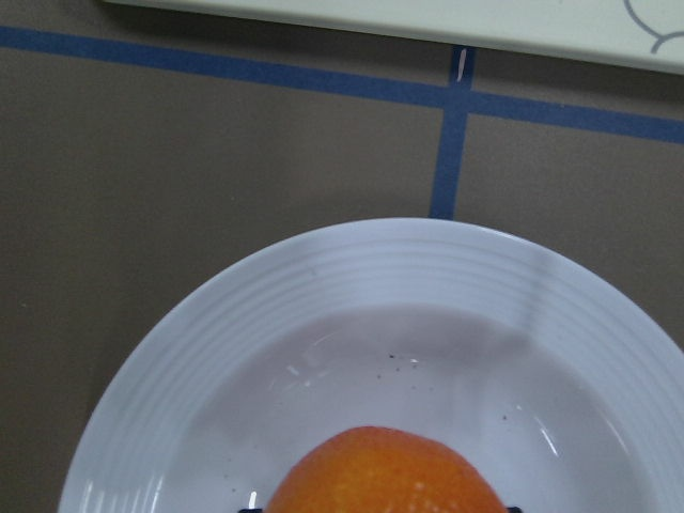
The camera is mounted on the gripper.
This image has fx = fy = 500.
How far back from the lens is the point at column 388, row 373?
=> Roughly 17.7 centimeters.
What's the camera's distance to the point at column 20, row 311?
=> Roughly 20.0 centimeters.
camera to the point at column 44, row 465 distance pls
=> Roughly 19.1 centimeters.
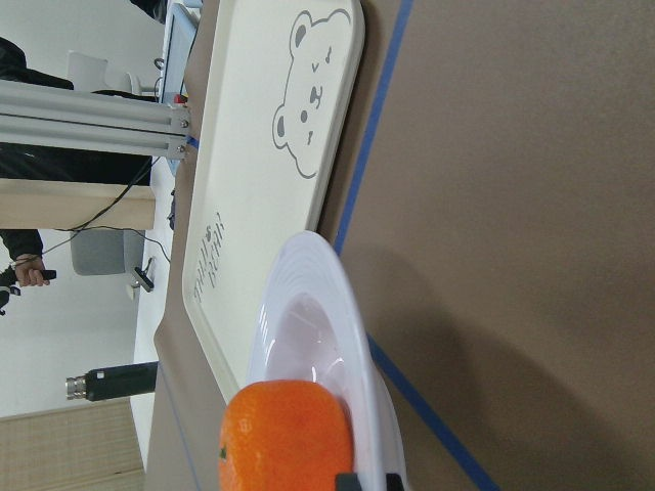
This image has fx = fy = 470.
How far back from the lens is the point at column 249, row 70?
=> Roughly 44.2 centimeters.
What's the camera's distance to the point at column 536, row 45?
=> Roughly 19.2 centimeters.
camera to the point at column 188, row 240 distance pls
=> Roughly 58.1 centimeters.
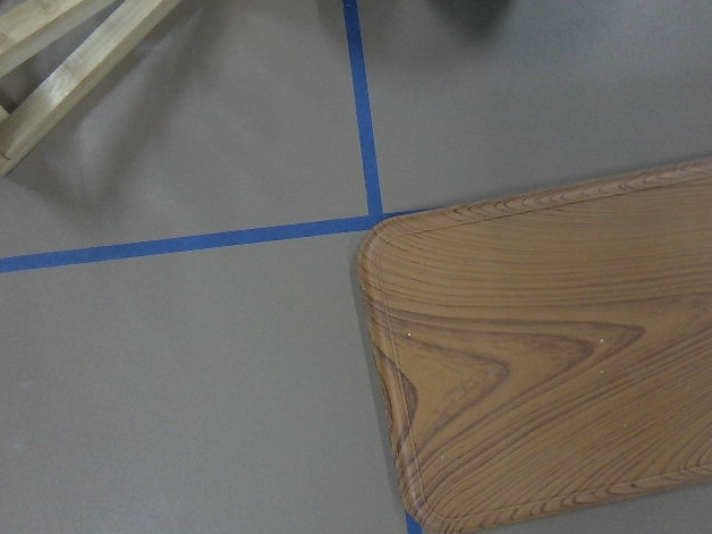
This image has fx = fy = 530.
How far back from the lens is the point at column 104, row 191?
=> Roughly 37.1 centimeters.
What's the camera's distance to the point at column 211, row 281?
=> Roughly 36.8 centimeters.
camera to the point at column 677, row 36 distance pls
=> Roughly 37.9 centimeters.
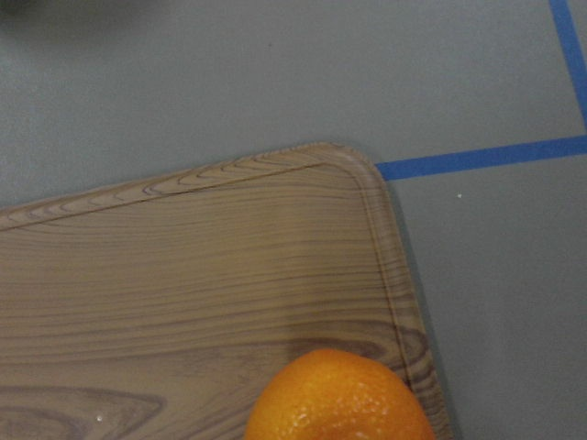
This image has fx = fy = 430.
How far back from the lens is the point at column 143, row 340?
=> Roughly 20.0 centimeters.
What's the camera's distance to the point at column 451, row 254?
=> Roughly 21.0 centimeters.
camera to the point at column 151, row 131 distance pls
=> Roughly 23.1 centimeters.
